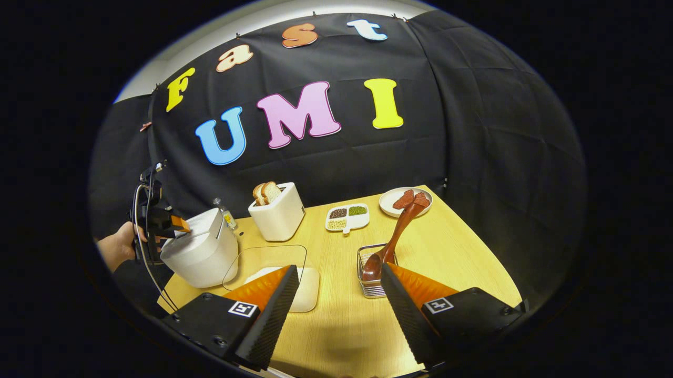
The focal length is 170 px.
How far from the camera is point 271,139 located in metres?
0.714

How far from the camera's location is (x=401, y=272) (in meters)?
0.112

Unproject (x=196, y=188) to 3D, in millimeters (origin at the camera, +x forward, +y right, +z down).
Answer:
(729, -834, -34)

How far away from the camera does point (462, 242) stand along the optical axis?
338 mm

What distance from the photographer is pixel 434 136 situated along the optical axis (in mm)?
785

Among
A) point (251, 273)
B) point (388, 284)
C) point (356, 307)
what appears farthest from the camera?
point (251, 273)

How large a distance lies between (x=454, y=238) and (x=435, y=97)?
862mm

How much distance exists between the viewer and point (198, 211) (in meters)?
0.782

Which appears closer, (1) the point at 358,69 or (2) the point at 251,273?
(2) the point at 251,273

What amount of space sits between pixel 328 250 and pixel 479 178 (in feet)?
2.658

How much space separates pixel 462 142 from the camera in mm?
671

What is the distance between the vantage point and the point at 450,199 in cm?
86.6

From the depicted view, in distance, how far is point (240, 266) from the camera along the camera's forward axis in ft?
1.388

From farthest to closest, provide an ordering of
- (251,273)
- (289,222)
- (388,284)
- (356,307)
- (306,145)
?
(306,145) → (289,222) → (251,273) → (356,307) → (388,284)

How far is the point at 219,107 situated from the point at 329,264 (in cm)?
95.8

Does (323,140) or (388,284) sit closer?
(388,284)

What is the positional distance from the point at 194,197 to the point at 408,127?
131.0 cm

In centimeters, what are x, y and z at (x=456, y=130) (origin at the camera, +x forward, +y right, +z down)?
(68.4, 64.2, -38.4)

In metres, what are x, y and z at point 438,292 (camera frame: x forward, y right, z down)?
(0.075, 0.064, 0.072)

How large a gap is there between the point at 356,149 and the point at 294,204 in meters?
0.412

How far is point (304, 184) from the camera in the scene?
818mm

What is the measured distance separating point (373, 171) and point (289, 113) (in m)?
0.521

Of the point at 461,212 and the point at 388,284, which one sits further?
the point at 461,212
